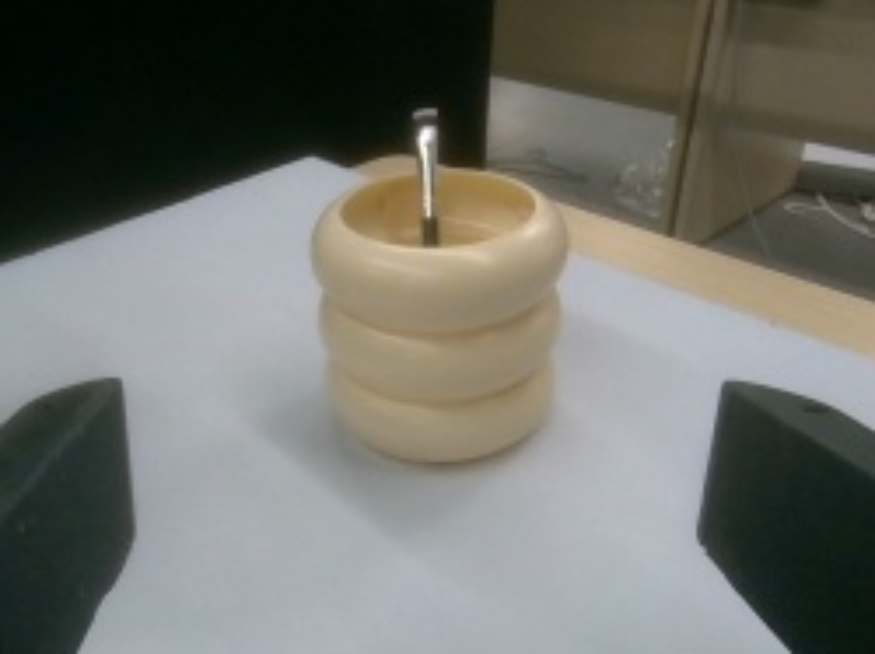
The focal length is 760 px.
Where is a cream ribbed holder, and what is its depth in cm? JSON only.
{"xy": [442, 316], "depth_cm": 27.9}
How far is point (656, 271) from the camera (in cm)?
49.7
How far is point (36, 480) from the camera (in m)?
0.071
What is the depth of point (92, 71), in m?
0.873
